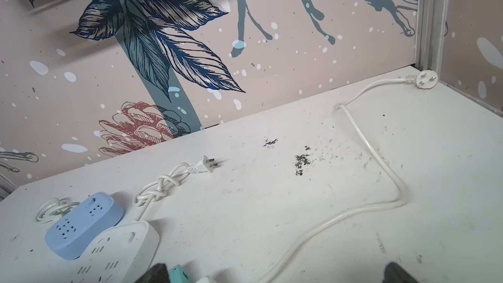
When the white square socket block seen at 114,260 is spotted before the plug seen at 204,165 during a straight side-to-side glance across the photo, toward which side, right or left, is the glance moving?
right
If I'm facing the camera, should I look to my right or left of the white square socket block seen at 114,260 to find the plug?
left
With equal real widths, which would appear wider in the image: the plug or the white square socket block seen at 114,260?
the white square socket block
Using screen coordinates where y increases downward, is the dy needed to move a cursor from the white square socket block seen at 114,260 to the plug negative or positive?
negative
